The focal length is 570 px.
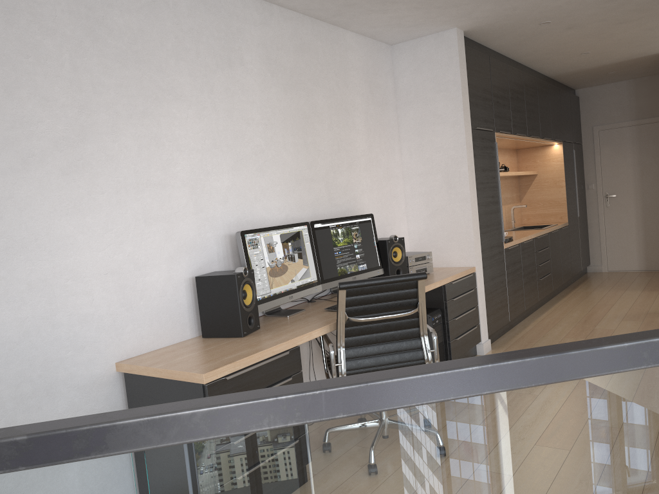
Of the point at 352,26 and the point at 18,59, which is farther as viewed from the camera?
the point at 352,26

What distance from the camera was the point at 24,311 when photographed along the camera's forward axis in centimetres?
232

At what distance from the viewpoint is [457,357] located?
4377 millimetres

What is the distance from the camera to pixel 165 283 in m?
2.90

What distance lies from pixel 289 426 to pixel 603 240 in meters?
8.55

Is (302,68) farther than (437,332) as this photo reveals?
No

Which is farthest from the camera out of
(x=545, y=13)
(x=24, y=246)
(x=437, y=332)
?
(x=545, y=13)

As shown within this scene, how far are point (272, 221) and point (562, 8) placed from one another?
284 cm

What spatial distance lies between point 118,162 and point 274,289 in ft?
3.67

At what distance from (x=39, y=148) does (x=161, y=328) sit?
1014 millimetres

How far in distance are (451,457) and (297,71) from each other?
10.9 ft

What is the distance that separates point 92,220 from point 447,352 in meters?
2.76

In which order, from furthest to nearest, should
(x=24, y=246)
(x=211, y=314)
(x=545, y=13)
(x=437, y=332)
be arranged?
(x=545, y=13) → (x=437, y=332) → (x=211, y=314) → (x=24, y=246)

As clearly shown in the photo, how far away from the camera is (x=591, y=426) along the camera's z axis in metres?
0.97

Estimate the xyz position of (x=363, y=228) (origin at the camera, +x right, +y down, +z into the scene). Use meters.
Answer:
(0.25, -0.14, 4.17)

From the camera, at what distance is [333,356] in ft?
9.60

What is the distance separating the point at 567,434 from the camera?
96 cm

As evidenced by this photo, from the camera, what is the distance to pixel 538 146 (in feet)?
24.8

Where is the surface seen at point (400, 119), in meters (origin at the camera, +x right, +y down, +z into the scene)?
(0.62, -1.11, 4.98)

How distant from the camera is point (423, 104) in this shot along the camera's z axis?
484 centimetres

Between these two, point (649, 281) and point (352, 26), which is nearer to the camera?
point (352, 26)

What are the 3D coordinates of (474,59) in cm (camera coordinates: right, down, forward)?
(125, -162, 492)

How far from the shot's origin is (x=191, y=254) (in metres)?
3.04
